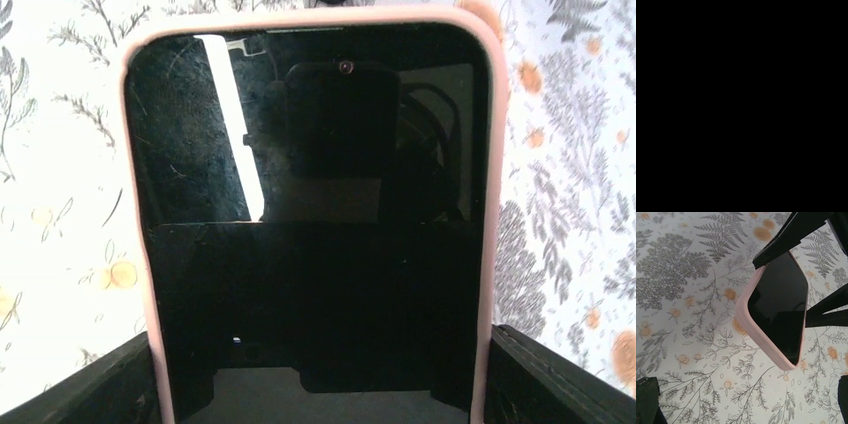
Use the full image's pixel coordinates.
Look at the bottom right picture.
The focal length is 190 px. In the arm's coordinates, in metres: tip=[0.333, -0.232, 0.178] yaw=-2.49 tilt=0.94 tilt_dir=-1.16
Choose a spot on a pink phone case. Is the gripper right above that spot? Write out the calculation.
Pink phone case: at (745, 322)
Where the gripper would land: (707, 402)
Error right in the image ≈ 0.005 m
Error up in the image ≈ 0.045 m
Image right, in the arm's axes = (cos(yaw), sin(yaw)) = (cos(-2.49), sin(-2.49)) = (-0.795, -0.606)
Image up, in the arm's axes = (-sin(yaw), cos(yaw)) = (0.606, -0.795)
Move = error right * image right + error up * image up = 0.005 * (-0.795, -0.606) + 0.045 * (0.606, -0.795) = (0.023, -0.039) m
Goal = tip + move = (0.333, -0.232) + (0.023, -0.039) = (0.356, -0.271) m
Distance to move = sqrt(0.023^2 + (-0.039)^2) = 0.045 m
Lined up (within 0.02 m)? 0.045 >= 0.02, so no
